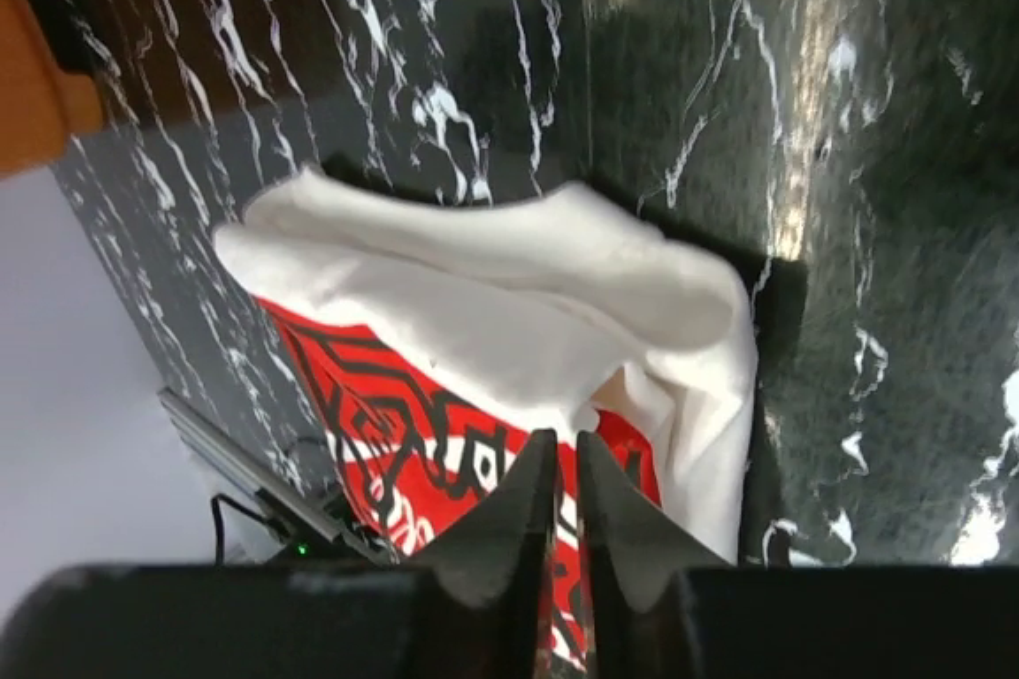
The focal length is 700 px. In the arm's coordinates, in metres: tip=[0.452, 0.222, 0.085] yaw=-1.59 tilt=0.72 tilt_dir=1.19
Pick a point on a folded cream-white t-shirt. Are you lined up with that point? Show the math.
Folded cream-white t-shirt: pixel (531, 301)
Going straight down, the gripper lands at: (698, 328)
Gap right in the picture ≈ -0.057 m
Gap up in the picture ≈ -0.012 m, after correcting for the viewing angle (in raw pixels, the point is above the landing spot)
Picture right, in the arm's axes = (cos(yaw), sin(yaw)) = (cos(-1.59), sin(-1.59)) = (-0.019, -1.000)
Picture up, in the arm's axes = (-sin(yaw), cos(yaw)) = (1.000, -0.019)
Move = gap right × picture right + gap up × picture up = -0.057 × (-0.019, -1.000) + (-0.012) × (1.000, -0.019) = (-0.011, 0.057) m
New position = tip + move = (0.452, 0.222) + (-0.011, 0.057) = (0.441, 0.279) m
Distance to move = √((-0.011)² + 0.057²) = 0.058 m
Lined up (within 0.02 m)? 0.058 ≥ 0.02, so no
